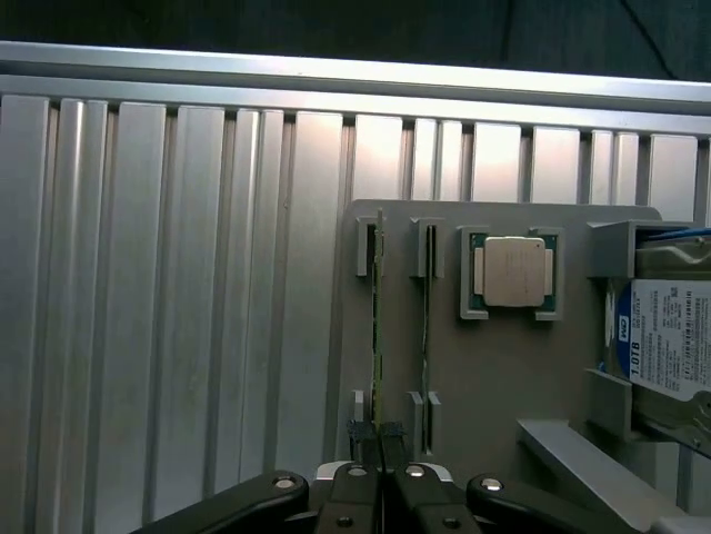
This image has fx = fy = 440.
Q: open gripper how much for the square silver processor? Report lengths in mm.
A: approximately 39mm
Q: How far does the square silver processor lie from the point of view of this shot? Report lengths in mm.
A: approximately 270mm
